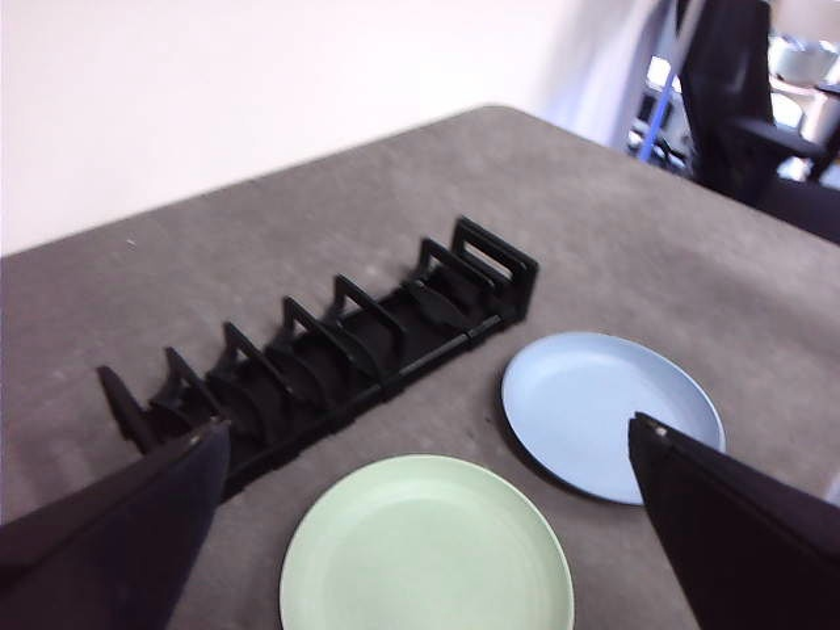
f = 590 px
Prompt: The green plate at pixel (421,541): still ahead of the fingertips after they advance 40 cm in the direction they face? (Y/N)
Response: N

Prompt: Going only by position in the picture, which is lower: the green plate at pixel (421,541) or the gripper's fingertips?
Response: the green plate at pixel (421,541)

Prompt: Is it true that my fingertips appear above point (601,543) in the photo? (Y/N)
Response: Y

